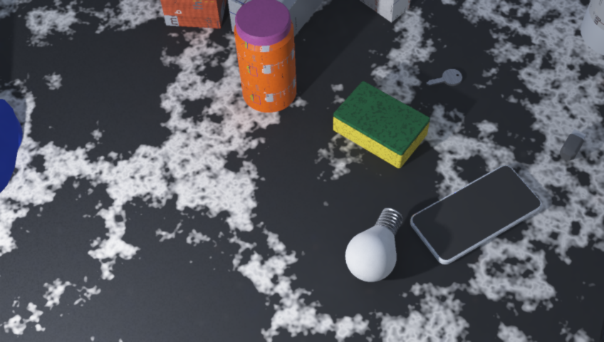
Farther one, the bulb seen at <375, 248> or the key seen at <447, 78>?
I'd go with the key.

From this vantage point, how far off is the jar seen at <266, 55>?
Its depth is about 36.8 inches.

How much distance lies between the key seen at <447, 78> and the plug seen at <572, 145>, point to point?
Best guess: 7.1 inches.

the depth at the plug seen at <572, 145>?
It's about 38.5 inches away.

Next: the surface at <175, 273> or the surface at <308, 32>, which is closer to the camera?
The surface at <175, 273>, by the look of it.

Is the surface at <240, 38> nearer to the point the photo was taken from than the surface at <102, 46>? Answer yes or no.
yes

